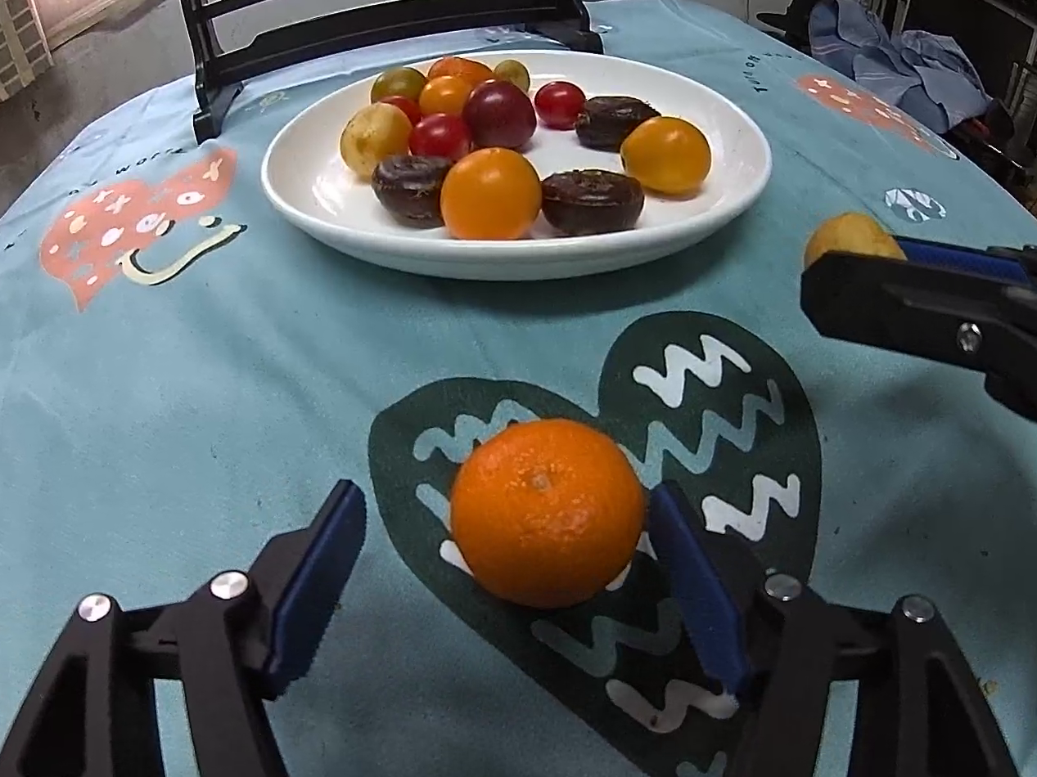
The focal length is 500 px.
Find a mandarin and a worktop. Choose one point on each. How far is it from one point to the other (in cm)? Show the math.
Mandarin: at (547, 512), depth: about 10.1 cm
Worktop: at (137, 410), depth: about 15.6 cm
Difference in the image plane: about 15.1 cm
Depth difference = 15.6 - 10.1 = 5.5 cm
Straight-line distance = sqrt(difference in the image plane^2 + depth difference^2) = sqrt(15.1^2 + 5.5^2) = 16.1 cm
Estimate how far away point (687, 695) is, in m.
0.099
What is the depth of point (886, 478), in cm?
13.0
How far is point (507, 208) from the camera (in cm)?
17.7
